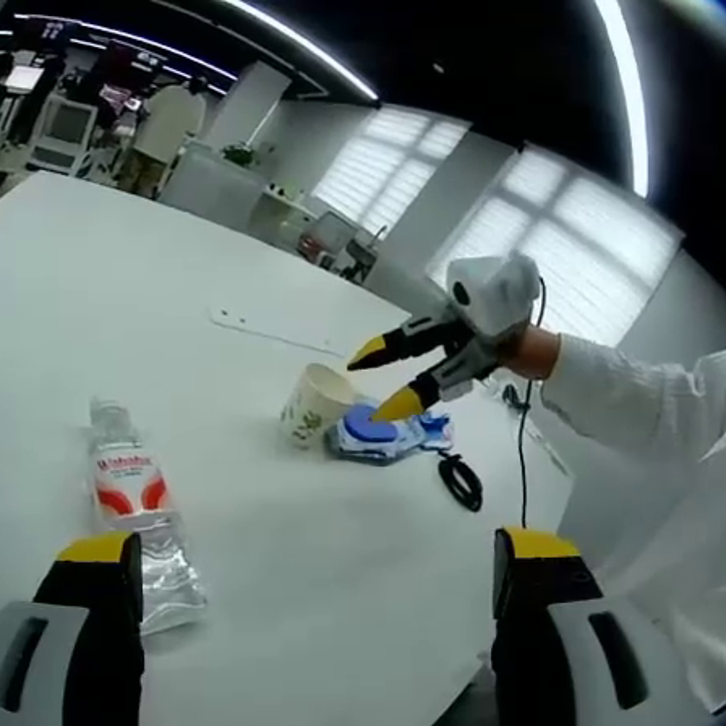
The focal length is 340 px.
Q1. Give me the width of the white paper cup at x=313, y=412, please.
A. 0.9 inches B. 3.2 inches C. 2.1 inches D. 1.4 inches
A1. C

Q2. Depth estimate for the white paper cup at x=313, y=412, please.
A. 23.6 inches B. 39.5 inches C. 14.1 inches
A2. C

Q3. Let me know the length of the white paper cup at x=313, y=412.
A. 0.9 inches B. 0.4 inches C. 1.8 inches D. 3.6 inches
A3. D

